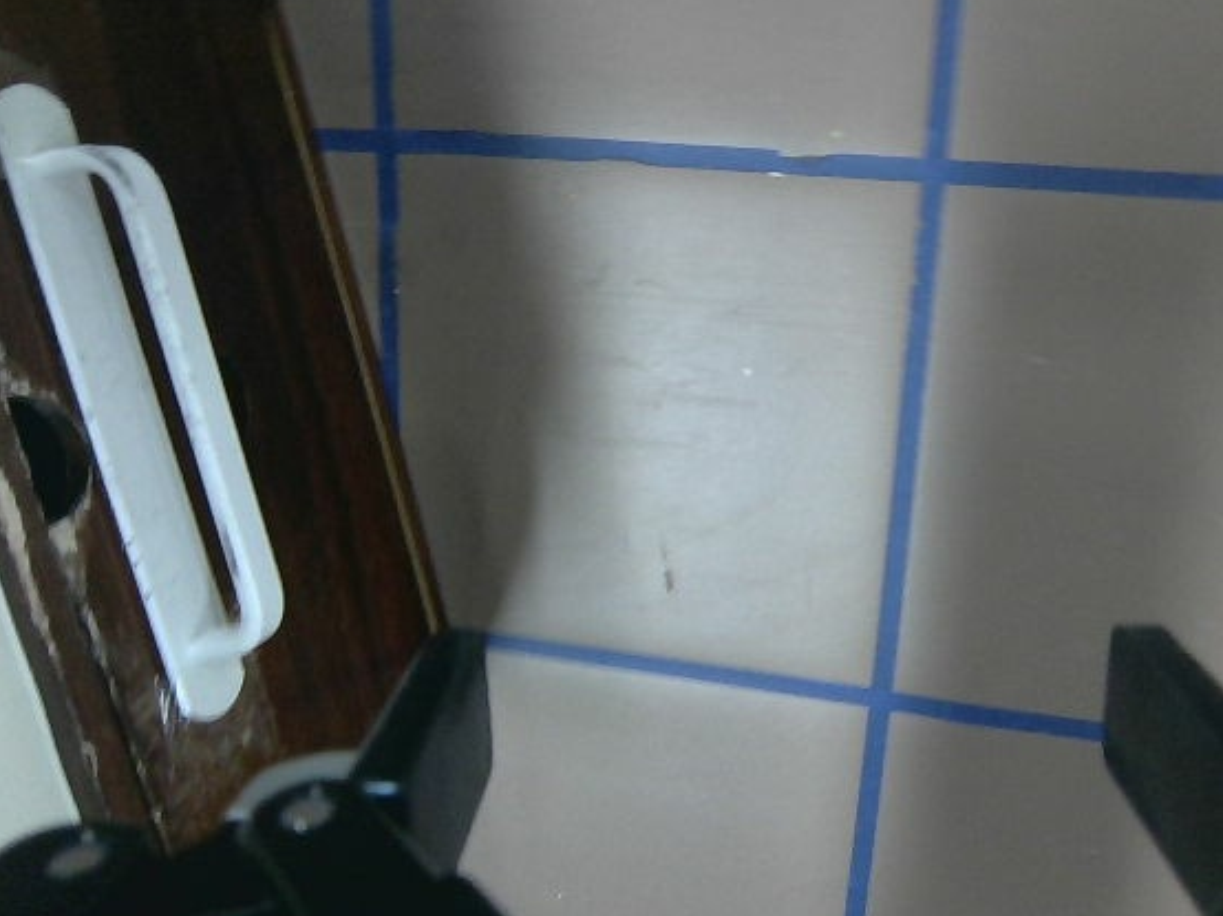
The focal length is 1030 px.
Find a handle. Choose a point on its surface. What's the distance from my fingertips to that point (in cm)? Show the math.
Where the fingertips would meet: pixel (793, 653), depth ≈ 15.9 cm
Handle: pixel (47, 162), depth ≈ 30.1 cm
Forward = object depth − fingertip depth = 30.1 − 15.9 = 14.2 cm
Right of the fingertips ≈ -20.8 cm
Down from the fingertips ≈ -10.9 cm
Distance = √(forward² + right² + down²) = √(14.2² + (-20.8)² + (-10.9)²) = 27.4 cm
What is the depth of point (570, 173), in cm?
44.5
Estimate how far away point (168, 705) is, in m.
0.324
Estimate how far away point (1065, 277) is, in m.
0.418
